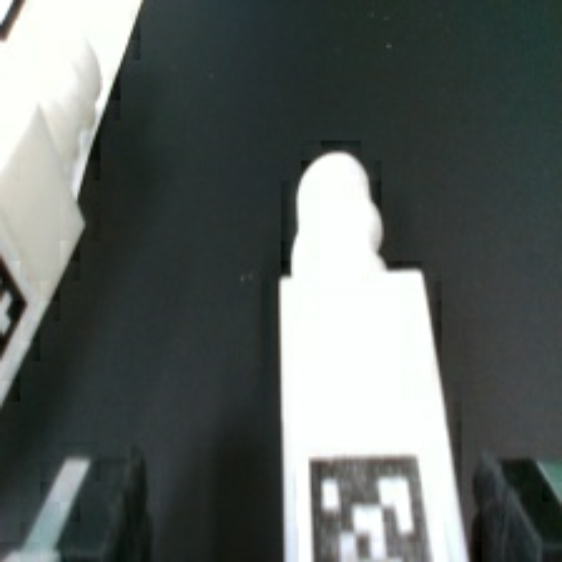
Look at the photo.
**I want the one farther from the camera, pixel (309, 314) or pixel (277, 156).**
pixel (277, 156)

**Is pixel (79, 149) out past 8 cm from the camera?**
yep

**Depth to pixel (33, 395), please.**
approx. 10.9 cm

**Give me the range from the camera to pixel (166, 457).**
approx. 10.4 cm

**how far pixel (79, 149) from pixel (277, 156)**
approx. 6.6 cm

